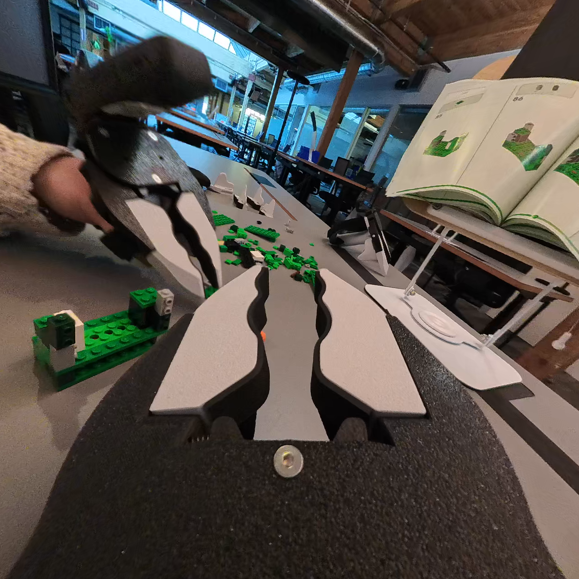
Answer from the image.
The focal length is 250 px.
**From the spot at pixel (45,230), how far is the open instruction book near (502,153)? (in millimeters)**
Approximately 483 mm.

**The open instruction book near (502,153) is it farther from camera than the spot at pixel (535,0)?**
No

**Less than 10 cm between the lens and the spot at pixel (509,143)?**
No

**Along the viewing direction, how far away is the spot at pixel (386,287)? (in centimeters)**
Estimated at 48.3 cm.

